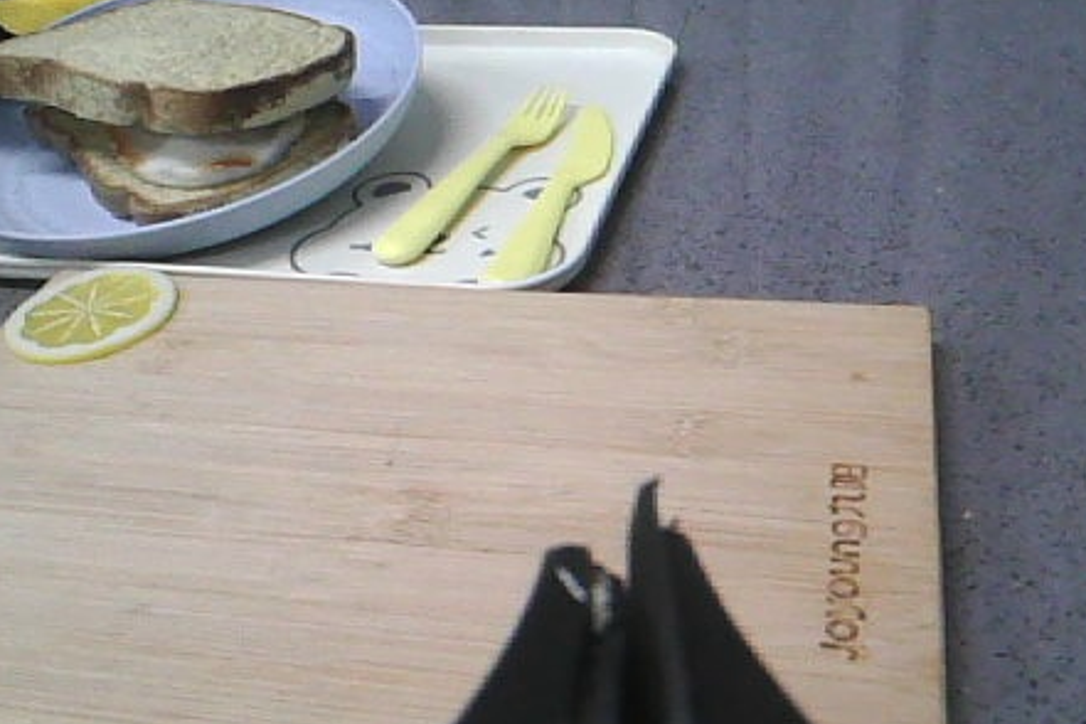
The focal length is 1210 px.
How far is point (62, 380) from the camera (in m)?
0.41
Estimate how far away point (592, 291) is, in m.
0.47
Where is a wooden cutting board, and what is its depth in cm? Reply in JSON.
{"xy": [166, 599], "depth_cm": 32.2}
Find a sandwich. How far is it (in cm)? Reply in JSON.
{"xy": [188, 102], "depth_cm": 47.5}
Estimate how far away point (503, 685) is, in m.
0.09
